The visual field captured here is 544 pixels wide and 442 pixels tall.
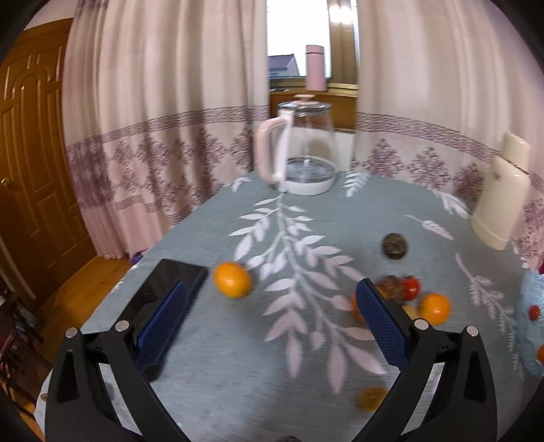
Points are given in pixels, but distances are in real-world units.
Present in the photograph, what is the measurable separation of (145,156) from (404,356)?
104.1cm

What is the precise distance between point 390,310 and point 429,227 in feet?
1.136

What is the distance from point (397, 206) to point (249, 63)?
0.573 metres

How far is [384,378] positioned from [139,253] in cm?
143.4

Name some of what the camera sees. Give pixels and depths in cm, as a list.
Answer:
- loose orange (232,279): 21.9 cm

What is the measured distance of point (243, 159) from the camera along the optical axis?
2.095ft

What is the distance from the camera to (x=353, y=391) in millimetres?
130

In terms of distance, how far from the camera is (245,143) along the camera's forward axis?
2.000 ft

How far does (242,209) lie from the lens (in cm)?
38.0

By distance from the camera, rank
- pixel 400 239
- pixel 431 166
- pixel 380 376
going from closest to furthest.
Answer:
pixel 380 376 → pixel 400 239 → pixel 431 166

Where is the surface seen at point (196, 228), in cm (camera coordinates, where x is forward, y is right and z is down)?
(33.2, -12.2, 1.0)

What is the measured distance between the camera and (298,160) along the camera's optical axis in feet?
1.349

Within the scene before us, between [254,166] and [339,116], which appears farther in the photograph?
[254,166]

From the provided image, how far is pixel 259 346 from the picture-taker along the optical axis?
0.178m

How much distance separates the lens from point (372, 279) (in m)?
0.241

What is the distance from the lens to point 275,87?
639mm

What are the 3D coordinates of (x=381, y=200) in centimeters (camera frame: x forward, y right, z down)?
(40.0, 23.8, -4.7)
